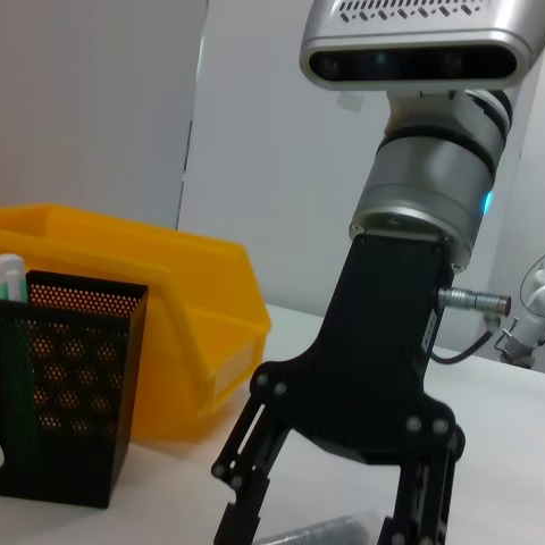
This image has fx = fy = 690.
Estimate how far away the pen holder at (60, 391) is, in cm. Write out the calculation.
Physical span ~ 12.9 cm
Edges: (43, 501), (71, 276)
Apparent span = sqrt((71 - 43)**2 + (501 - 276)**2) = 227 px
Distance from the camera = focal length * physical span / apparent span = 690 * 12.9 / 227 = 39.2 cm
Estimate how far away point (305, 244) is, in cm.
87.4
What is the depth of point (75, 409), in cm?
36.3
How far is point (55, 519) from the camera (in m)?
0.361
